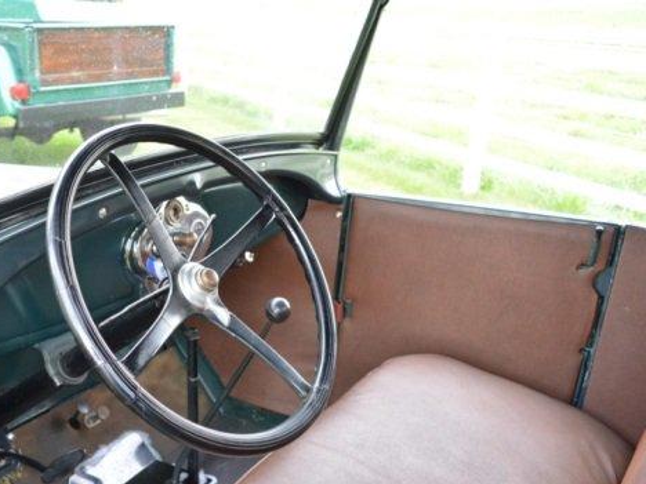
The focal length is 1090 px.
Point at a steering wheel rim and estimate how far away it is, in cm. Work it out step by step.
Location: (182, 266)
Edges: (89, 139), (287, 443)
Size in the image = √((287 − 89)² + (443 − 139)²) = 363 px
Actual size ≈ 46.0 cm
Distance from the camera = focal length × actual size ÷ size in the image = 1090 × 46.0 ÷ 363 = 138.1 cm
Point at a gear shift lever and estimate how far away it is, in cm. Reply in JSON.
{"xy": [188, 454], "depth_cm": 183.9}
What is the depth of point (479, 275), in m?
1.82
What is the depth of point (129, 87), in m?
1.59
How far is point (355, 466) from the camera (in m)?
1.55
